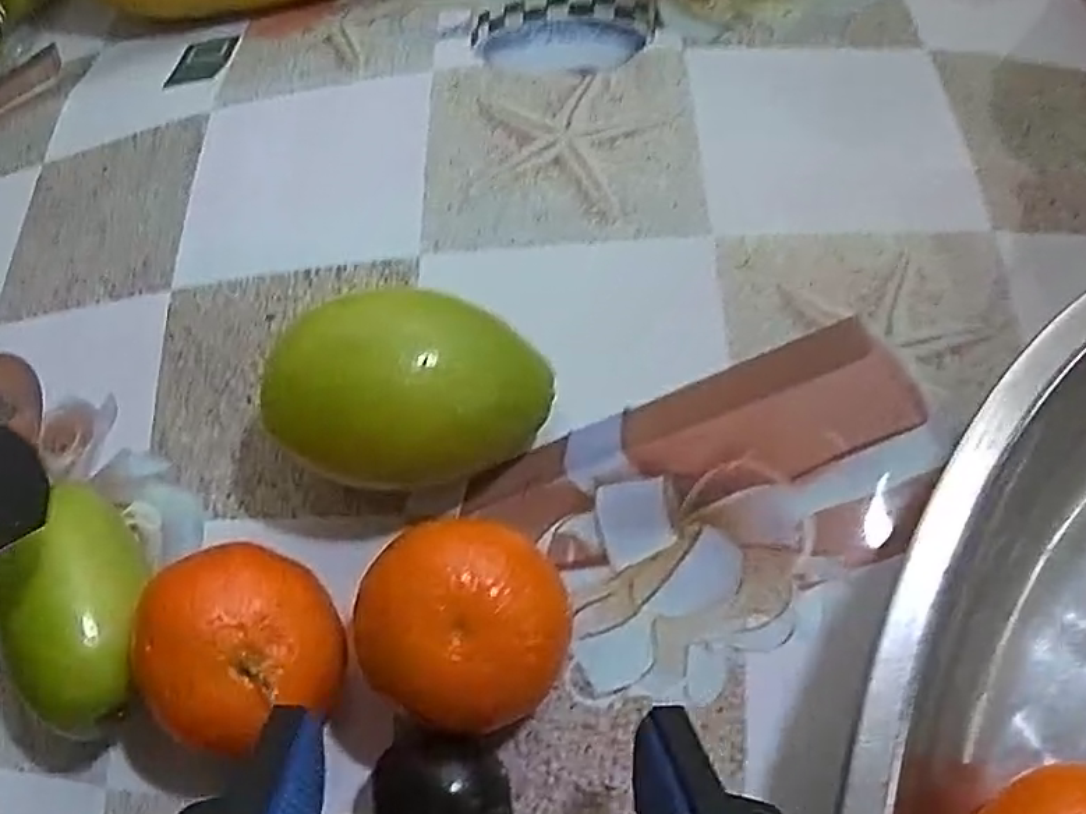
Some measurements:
Would the tangerine located at <462, 623> go between two walls 52 millimetres apart?
[A] No [B] Yes
[B] Yes
How far does the tangerine located at <462, 623> lie from the point of view of this shot?
[A] 353 millimetres [B] 576 millimetres [C] 132 millimetres [D] 216 millimetres
[C] 132 millimetres
